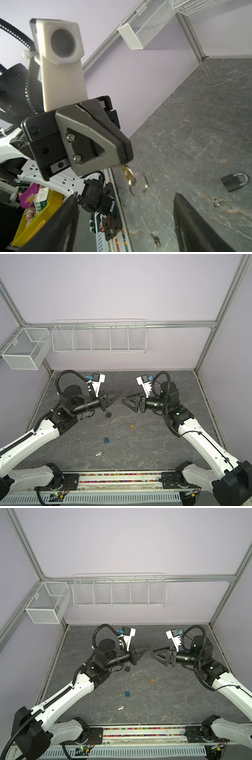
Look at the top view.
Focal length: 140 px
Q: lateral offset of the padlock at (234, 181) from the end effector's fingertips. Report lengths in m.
Right: 0.255 metres.

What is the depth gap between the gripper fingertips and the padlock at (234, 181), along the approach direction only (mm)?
Approximately 170 millimetres.

